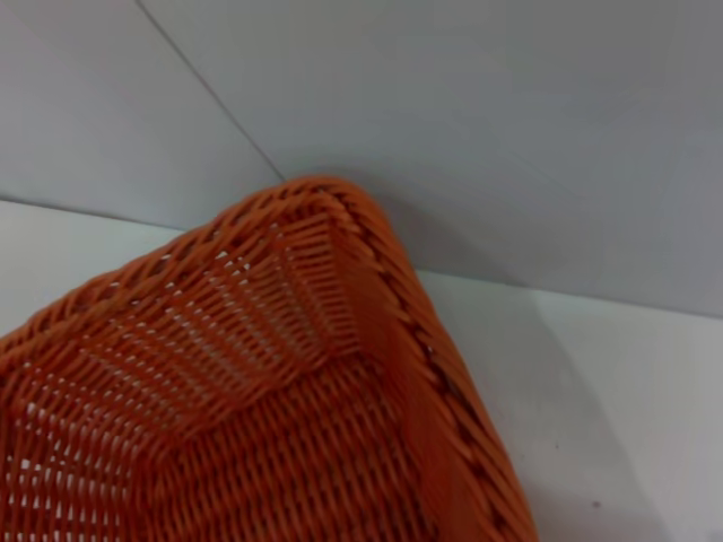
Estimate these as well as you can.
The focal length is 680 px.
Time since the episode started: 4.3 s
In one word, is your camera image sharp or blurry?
Blurry
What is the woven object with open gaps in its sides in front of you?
A wicker-style basket
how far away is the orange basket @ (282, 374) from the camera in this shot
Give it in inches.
16.4in.
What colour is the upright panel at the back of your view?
The upright panel is light grey.
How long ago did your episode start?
4.3 seconds ago
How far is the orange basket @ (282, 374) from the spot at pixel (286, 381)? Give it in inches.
0.2in.
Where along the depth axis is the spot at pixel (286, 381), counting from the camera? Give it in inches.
16.4in.
